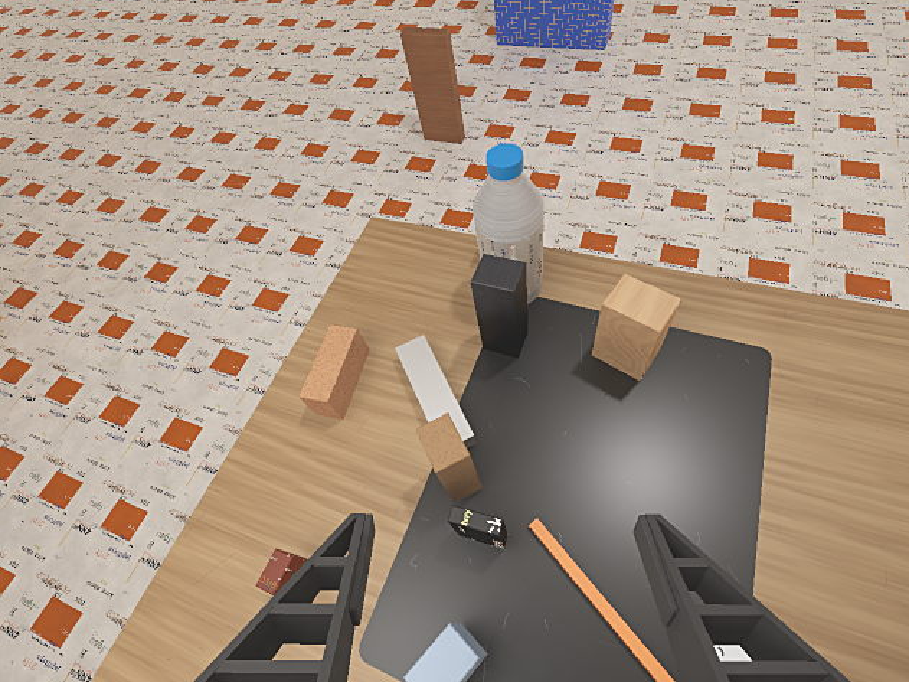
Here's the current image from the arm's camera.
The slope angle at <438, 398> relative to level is 0°.
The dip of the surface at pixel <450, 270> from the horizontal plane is 0°.
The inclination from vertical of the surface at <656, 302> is 90°.
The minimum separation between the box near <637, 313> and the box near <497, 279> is 6.7 centimetres.
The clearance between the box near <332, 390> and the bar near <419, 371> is 3.5 centimetres.
